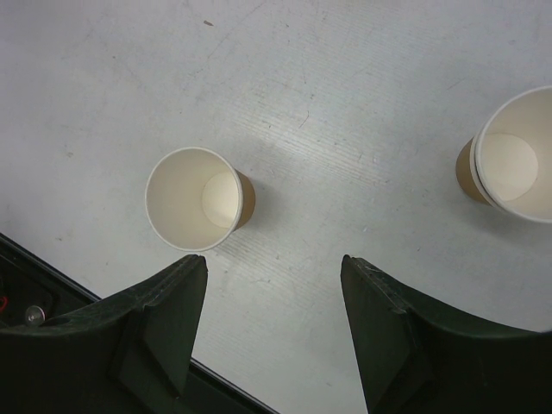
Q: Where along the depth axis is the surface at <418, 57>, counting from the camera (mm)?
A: About 325 millimeters.
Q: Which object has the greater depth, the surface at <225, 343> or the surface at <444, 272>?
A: The surface at <225, 343>.
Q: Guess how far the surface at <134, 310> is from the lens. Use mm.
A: About 83 millimeters.
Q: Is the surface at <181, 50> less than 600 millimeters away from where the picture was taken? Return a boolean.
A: True
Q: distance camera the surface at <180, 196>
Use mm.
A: About 331 millimeters.
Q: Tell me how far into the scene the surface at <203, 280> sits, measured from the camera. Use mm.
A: About 150 millimeters.
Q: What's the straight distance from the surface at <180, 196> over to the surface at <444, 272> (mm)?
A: About 263 millimeters.
